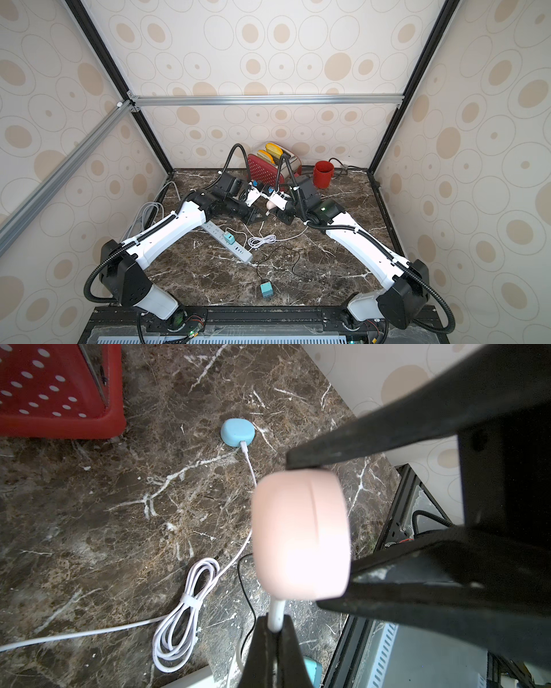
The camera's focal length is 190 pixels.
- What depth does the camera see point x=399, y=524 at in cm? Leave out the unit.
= 50.3
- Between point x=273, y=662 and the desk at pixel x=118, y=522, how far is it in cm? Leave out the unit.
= 27.4
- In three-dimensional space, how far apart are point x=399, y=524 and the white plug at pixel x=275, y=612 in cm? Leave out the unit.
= 53.7
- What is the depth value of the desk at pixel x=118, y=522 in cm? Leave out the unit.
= 25.0
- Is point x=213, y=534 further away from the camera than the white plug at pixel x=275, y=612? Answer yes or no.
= yes
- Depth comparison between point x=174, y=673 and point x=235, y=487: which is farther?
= point x=235, y=487
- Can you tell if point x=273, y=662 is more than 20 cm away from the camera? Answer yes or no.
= no
